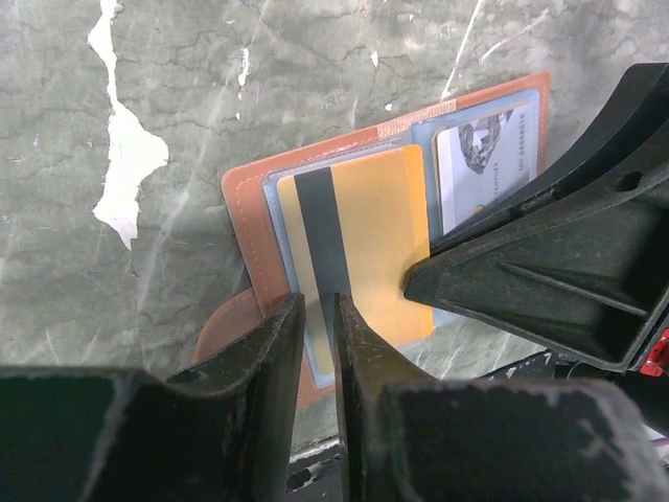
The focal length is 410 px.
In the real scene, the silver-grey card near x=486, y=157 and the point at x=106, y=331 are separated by 16 centimeters, point to point.
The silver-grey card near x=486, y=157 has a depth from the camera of 18 centimeters.
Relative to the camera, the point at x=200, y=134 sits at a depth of 12 centimeters.
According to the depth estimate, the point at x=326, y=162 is 14 centimeters from the camera.
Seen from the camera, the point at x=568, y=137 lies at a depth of 22 centimeters.
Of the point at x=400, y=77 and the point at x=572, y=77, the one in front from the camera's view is the point at x=400, y=77.
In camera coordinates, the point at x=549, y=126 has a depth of 21 centimeters.
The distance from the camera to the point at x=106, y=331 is 12 centimeters.
